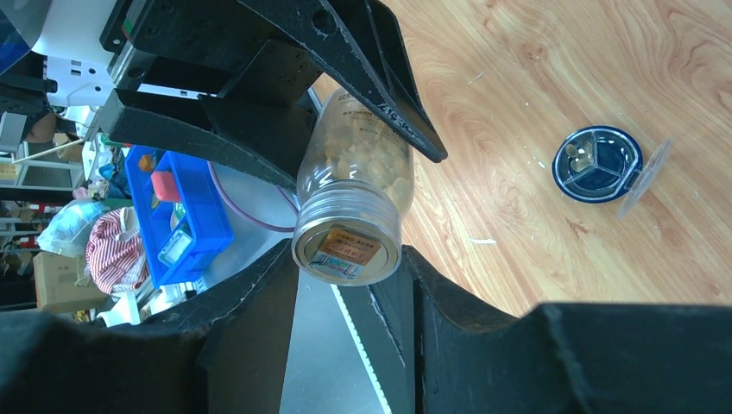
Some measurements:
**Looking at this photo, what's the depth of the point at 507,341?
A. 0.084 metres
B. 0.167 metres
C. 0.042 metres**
C

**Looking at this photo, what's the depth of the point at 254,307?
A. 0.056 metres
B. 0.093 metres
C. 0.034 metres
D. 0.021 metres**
B

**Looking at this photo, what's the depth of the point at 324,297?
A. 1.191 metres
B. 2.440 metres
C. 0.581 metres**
C

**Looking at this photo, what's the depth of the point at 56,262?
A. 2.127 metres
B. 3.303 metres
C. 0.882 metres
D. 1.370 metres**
B

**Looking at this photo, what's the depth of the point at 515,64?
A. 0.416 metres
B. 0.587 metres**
A

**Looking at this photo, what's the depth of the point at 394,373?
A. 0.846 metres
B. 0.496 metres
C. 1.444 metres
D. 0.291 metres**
B

